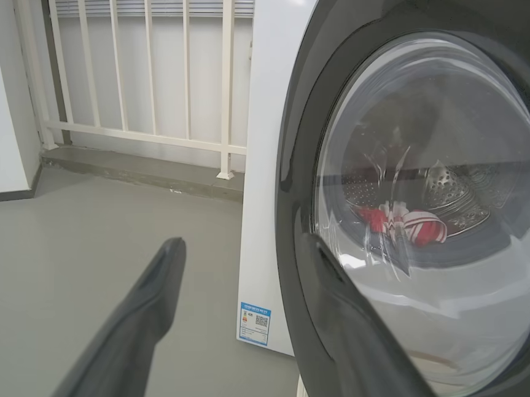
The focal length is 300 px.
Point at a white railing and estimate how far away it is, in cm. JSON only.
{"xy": [148, 69], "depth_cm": 120.0}
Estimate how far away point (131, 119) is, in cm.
133.2
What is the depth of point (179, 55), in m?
1.16
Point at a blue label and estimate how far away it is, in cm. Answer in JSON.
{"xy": [255, 324], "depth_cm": 58.9}
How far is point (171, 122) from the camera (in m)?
1.29
